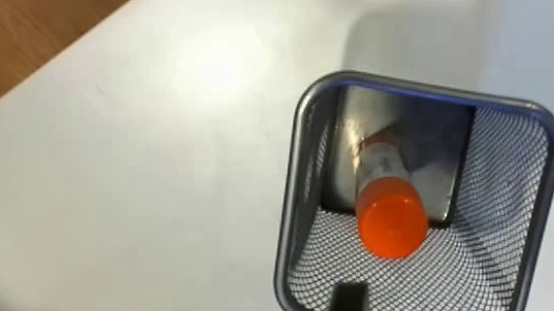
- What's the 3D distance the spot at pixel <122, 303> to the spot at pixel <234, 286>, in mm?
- 58 mm.
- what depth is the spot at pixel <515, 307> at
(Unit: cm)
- 29.0 cm.
